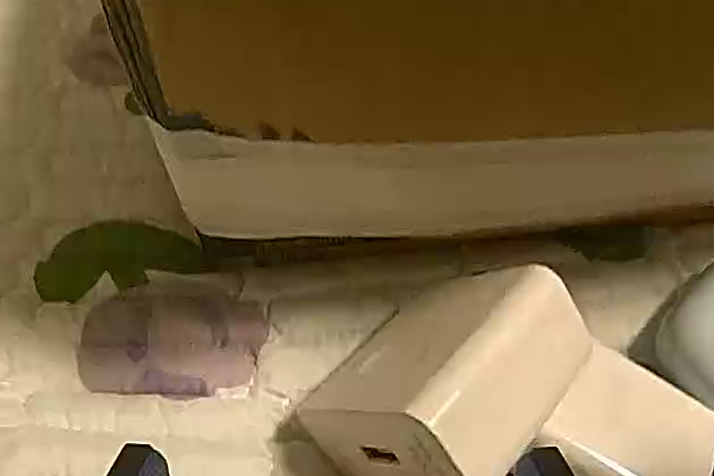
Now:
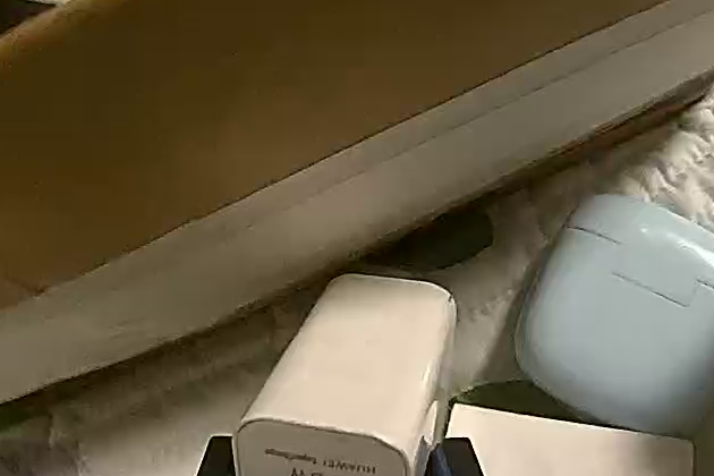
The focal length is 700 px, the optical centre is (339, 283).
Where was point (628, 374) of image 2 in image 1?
out of view
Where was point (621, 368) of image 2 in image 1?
out of view
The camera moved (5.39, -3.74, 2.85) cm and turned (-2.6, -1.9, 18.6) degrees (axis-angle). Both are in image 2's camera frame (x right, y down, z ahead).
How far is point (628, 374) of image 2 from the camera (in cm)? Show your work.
Match in image 1: out of view, so can't triangulate
Estimated depth ≈ 13.4 cm
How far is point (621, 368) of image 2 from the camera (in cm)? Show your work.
Match in image 1: out of view, so can't triangulate
Estimated depth ≈ 13.5 cm
